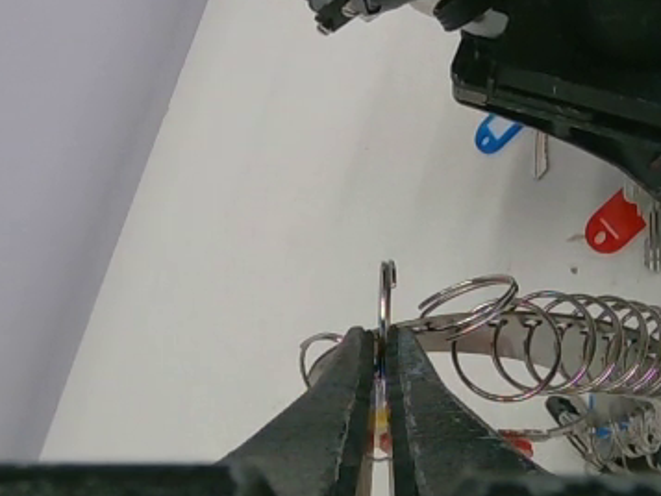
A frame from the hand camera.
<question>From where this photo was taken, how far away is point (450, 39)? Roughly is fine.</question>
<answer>17 in</answer>
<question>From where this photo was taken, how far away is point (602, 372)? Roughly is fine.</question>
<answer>6 in</answer>
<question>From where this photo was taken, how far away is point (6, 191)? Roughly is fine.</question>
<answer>25 in</answer>
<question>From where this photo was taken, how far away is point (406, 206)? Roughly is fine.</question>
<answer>17 in</answer>
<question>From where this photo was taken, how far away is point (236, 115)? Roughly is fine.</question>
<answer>24 in</answer>
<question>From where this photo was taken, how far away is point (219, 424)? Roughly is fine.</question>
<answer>19 in</answer>
